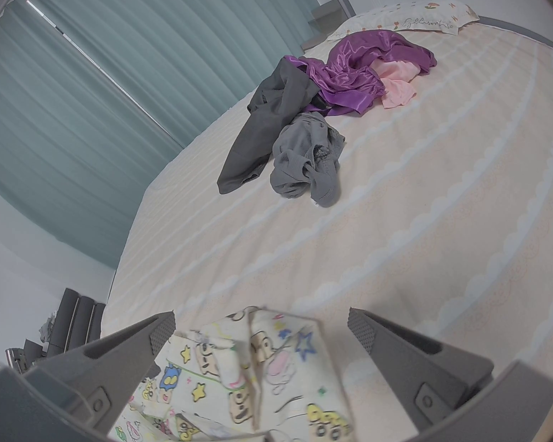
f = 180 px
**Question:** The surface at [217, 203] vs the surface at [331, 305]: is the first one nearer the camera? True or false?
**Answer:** False

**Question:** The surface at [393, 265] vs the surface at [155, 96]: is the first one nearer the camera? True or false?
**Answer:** True

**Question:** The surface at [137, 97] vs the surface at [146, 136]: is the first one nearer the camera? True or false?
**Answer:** True

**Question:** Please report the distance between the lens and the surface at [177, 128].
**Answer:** 1.189 metres

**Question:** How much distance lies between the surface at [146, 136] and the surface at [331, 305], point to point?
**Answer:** 1.595 metres

